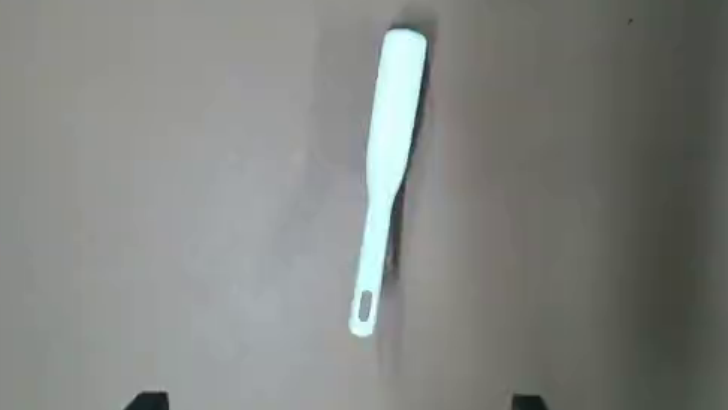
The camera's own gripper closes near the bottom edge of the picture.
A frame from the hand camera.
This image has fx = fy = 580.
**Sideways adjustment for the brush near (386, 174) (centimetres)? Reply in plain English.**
In the left-right direction, the brush near (386, 174) is displaced from the claw by 1.2 cm right.

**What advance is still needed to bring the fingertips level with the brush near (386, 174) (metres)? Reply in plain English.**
Looking down the gripper's axis, the fingertips are behind the brush near (386, 174) by 0.390 m.

